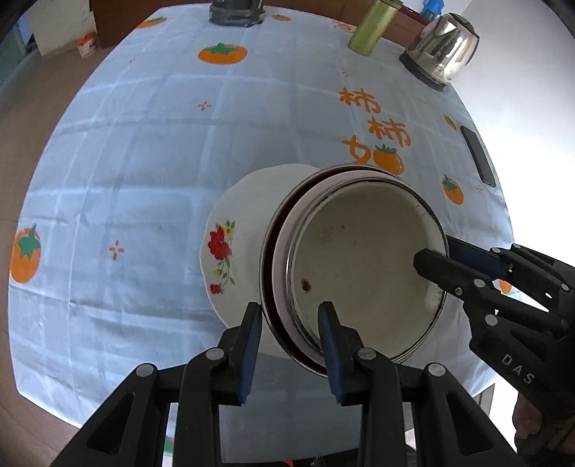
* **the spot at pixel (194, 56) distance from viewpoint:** 31 cm
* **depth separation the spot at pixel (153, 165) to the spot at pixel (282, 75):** 9 cm
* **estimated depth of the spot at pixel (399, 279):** 15 cm
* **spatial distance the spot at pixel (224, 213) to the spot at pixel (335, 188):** 11 cm
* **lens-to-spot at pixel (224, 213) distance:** 20 cm
